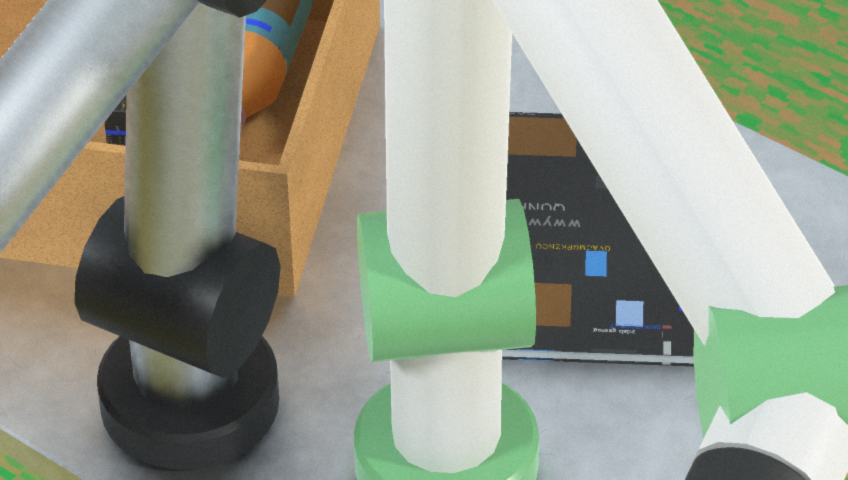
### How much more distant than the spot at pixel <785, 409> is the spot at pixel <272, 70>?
0.69 metres

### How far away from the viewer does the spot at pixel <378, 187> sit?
2.13 metres

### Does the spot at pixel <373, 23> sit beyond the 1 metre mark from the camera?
yes

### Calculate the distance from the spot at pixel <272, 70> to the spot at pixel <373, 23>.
0.15 metres

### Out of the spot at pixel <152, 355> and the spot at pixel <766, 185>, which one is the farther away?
the spot at pixel <152, 355>

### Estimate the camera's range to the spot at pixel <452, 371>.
1.82 metres

